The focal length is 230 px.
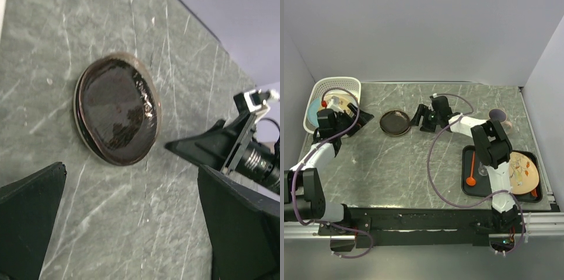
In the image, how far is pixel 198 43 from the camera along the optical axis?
54.9cm

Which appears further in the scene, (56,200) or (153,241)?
(153,241)

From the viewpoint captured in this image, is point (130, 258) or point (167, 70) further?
point (167, 70)

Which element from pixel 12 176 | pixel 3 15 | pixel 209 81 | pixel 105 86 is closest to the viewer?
pixel 3 15

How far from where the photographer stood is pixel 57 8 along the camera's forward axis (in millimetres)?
283

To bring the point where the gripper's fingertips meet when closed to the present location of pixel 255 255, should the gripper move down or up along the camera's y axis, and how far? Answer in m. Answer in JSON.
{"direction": "down", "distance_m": 0.019}

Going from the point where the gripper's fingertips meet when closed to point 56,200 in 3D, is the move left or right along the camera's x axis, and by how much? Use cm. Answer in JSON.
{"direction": "left", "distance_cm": 4.4}

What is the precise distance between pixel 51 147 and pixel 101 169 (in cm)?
7.8

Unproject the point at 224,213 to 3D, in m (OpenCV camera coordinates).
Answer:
(0.038, 0.033, 0.101)

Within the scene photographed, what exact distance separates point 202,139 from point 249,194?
0.238m

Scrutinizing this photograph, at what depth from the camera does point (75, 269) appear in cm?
27.4

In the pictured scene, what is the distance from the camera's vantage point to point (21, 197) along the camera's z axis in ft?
0.310

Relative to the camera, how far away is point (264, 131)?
852mm

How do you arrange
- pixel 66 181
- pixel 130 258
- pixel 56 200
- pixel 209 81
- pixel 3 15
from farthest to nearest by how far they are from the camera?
pixel 209 81 > pixel 130 258 > pixel 66 181 > pixel 3 15 > pixel 56 200

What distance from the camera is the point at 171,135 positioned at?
17.39 inches

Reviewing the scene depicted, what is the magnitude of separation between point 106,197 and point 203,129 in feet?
1.018

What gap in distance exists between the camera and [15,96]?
0.240 meters

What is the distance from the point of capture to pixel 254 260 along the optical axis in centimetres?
7.4

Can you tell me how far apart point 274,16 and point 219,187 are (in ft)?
1.991

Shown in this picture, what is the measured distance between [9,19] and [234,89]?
0.636m

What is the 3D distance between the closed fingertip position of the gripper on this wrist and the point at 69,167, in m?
0.154

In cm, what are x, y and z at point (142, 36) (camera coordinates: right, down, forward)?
(0.4, -18.1, 39.8)

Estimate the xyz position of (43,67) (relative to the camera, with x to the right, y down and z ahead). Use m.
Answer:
(-0.112, -0.085, 0.265)

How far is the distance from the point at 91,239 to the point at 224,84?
54.7 centimetres

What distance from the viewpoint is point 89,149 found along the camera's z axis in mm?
302

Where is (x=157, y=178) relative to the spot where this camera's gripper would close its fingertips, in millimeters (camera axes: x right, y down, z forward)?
(37, 48, 251)

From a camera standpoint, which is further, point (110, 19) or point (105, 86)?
point (110, 19)
